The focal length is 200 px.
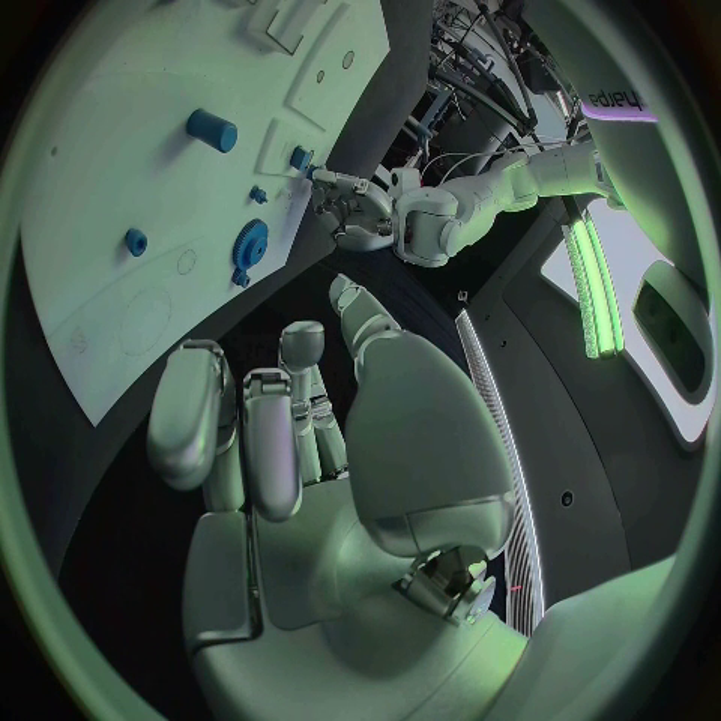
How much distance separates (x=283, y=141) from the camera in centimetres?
16.5

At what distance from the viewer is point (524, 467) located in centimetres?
110.5

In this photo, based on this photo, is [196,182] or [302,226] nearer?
[196,182]

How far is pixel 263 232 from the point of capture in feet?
0.77

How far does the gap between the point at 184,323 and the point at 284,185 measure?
0.646ft

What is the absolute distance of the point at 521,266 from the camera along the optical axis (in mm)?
1983

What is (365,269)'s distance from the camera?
1769 millimetres

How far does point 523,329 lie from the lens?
5.425 ft

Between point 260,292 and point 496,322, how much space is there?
2.50 metres

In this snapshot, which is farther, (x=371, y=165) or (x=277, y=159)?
(x=371, y=165)

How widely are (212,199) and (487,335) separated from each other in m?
2.57

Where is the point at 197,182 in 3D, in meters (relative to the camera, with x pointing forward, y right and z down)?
(0.111, -0.129, -0.117)

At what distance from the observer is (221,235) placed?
0.596ft

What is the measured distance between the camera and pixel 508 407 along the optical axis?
147.0 centimetres

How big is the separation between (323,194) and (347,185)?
4.8 centimetres

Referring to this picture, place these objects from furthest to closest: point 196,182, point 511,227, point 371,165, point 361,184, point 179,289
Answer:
1. point 511,227
2. point 371,165
3. point 361,184
4. point 179,289
5. point 196,182

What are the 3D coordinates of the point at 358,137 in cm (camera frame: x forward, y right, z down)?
(32.2, 0.7, -36.9)
